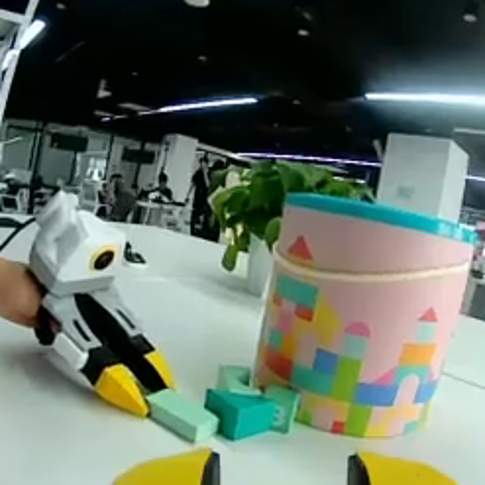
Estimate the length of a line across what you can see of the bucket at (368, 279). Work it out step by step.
Actual size ≈ 17.6 cm
Opposite edges: (268, 299), (450, 338)
Size in pixels = sqrt((450 - 268)^2 + (338 - 299)^2) = 186 px
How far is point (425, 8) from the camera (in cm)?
244.3
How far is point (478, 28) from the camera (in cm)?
243.7
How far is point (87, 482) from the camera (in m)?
0.217
